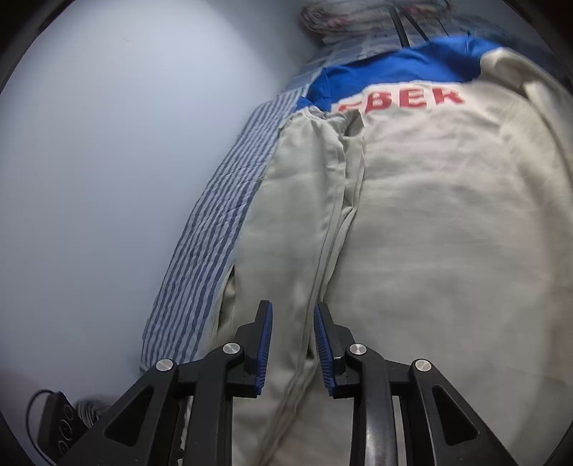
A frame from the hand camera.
The camera sees the spot at pixel (375, 300) at a depth of 0.147 metres.
Of the spot at pixel (463, 308) and the spot at pixel (390, 155), the more remote from the camera is the spot at pixel (390, 155).
The distance from the spot at pixel (143, 88) to the spot at pixel (390, 155) is 0.482 metres.
Comparing how far the spot at pixel (246, 405) and the spot at pixel (143, 88) are from the camera, the nearer is the spot at pixel (246, 405).
Taking depth into account, the spot at pixel (375, 300) and the spot at pixel (463, 308) are 0.066 metres apart.
The spot at pixel (362, 207) is at a depth of 0.179 metres.
Going straight from the spot at pixel (346, 209) to the spot at pixel (246, 405) covers 0.202 metres.
The camera sees the spot at pixel (346, 209) at a depth of 0.186 metres.
